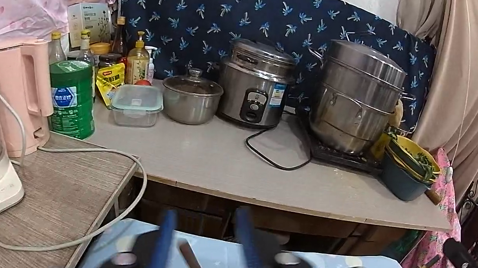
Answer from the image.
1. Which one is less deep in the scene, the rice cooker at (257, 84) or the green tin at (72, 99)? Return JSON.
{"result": "green tin"}
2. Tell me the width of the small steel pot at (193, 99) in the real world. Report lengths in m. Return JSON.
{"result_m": 0.173}
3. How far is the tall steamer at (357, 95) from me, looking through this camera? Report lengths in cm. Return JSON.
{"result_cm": 57.0}
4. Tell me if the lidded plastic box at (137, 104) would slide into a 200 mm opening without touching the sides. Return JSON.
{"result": true}
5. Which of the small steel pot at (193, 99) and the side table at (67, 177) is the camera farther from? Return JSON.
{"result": "small steel pot"}
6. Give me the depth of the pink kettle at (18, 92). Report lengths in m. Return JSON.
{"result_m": 0.358}
